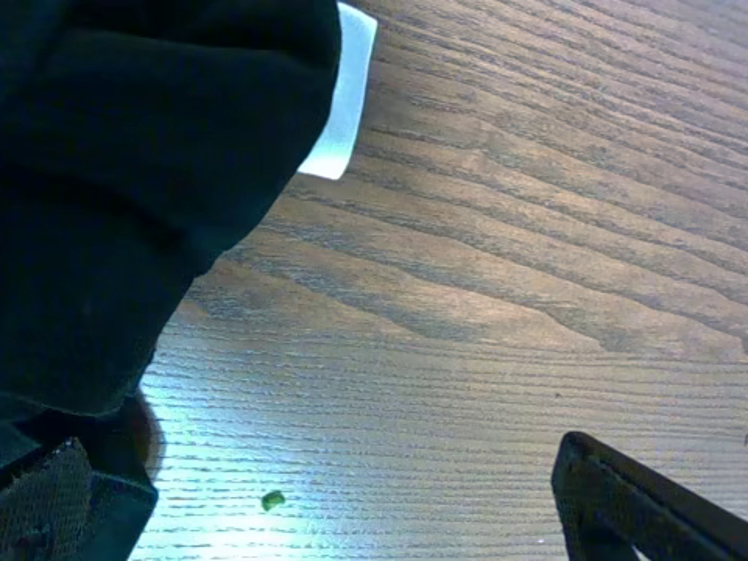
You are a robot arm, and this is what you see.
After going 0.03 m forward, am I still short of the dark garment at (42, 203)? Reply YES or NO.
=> YES.
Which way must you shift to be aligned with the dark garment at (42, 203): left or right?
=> left
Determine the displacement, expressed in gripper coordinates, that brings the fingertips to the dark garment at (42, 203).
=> Left by 0.064 m, up by 0.036 m, forward by 0.046 m.
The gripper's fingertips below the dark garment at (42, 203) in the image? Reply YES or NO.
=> YES.
